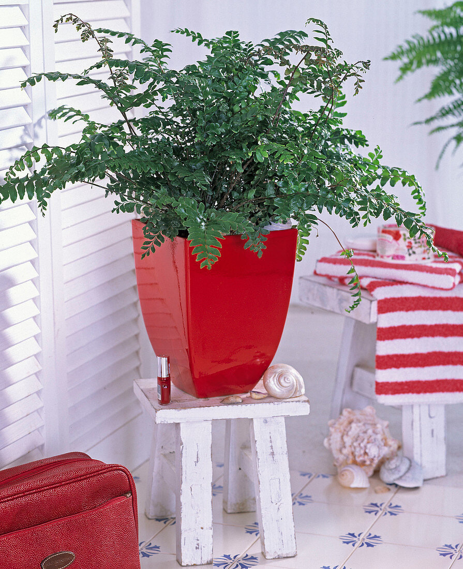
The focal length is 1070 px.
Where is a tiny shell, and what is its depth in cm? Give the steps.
Location: (283, 382)
Edge pixels: (263, 374), (304, 390)
Size in pixels = sqrt((304 - 263)**2 + (390 - 374)**2) = 44 px
True size ~ 6.0 cm
Depth = focal length * true size / size in pixels = 1070 * 6.0 / 44 = 145.9 cm
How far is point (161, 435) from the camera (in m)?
1.58
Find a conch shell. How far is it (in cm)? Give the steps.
Location: (360, 439)
Edge pixels: (329, 428), (396, 453)
Size in pixels = sqrt((396 - 329)**2 + (453 - 428)**2) = 72 px
True size ~ 11.6 cm
Depth = focal length * true size / size in pixels = 1070 * 11.6 / 72 = 172.4 cm
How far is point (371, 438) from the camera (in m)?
1.73
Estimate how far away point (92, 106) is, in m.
1.59
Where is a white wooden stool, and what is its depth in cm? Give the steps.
Location: (362, 373)
Edge pixels: (309, 277), (442, 475)
Size in pixels = sqrt((442 - 309)**2 + (475 - 277)**2) = 239 px
True size ~ 39.6 cm
Depth = focal length * true size / size in pixels = 1070 * 39.6 / 239 = 177.3 cm
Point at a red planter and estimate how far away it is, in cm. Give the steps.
Location: (215, 310)
Edge pixels: (178, 387), (272, 231)
Size in pixels = sqrt((272 - 178)**2 + (387 - 231)**2) = 182 px
True size ~ 24.3 cm
Depth = focal length * true size / size in pixels = 1070 * 24.3 / 182 = 142.9 cm
